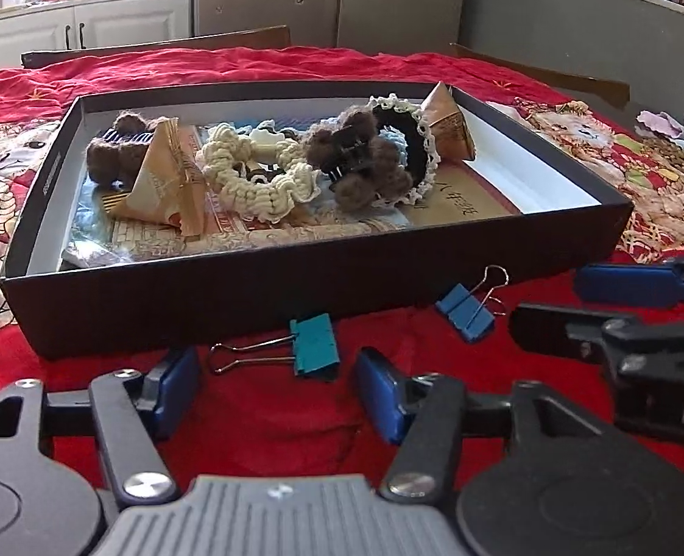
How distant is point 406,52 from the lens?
1410mm

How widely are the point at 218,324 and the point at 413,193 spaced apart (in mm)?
145

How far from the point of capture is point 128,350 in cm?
15.9

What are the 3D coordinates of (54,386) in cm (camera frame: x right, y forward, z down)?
(-10.4, 14.0, 4.2)

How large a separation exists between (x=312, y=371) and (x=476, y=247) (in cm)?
8.9

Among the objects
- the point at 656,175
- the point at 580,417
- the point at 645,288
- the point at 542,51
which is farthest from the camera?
the point at 542,51

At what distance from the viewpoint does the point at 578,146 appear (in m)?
0.420

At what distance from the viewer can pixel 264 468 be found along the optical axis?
0.438 ft

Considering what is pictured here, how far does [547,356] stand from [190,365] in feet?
0.482

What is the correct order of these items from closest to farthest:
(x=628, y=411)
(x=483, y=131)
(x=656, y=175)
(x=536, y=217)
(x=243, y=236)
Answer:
(x=628, y=411) < (x=536, y=217) < (x=243, y=236) < (x=483, y=131) < (x=656, y=175)

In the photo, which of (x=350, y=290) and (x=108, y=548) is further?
(x=350, y=290)

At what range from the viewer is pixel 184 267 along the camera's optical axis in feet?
0.475

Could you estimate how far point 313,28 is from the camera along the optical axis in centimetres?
127.9

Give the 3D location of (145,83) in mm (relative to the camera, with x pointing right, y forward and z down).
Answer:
(-199, 404, -200)

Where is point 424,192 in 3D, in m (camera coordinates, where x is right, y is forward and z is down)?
(0.050, 0.268, -0.051)

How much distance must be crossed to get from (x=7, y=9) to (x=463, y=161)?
1.827 m

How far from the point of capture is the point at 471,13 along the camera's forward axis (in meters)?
1.408

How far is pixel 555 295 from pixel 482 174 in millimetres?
127

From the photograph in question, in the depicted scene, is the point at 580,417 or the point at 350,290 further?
the point at 350,290

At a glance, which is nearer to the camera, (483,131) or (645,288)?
(645,288)

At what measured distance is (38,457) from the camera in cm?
5.9

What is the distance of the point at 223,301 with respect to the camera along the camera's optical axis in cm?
16.0

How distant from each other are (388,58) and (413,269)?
501mm
